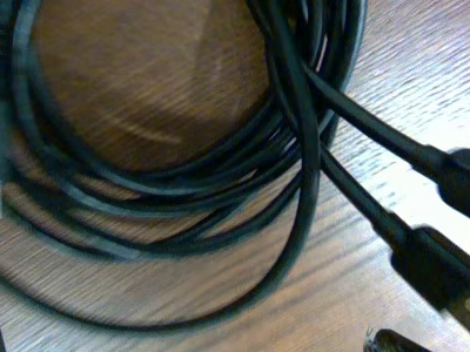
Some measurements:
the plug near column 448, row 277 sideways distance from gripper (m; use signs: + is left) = -0.062
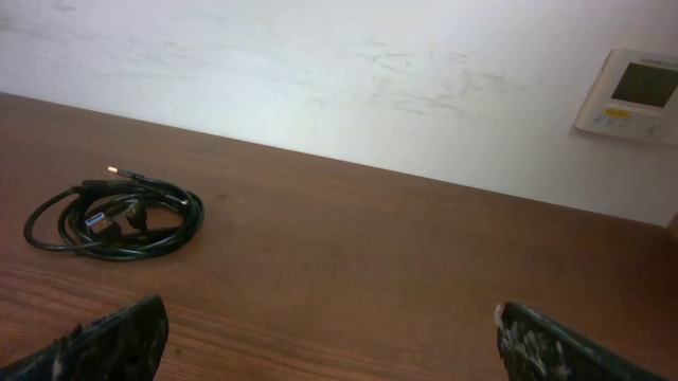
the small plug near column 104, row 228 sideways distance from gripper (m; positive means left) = 0.230
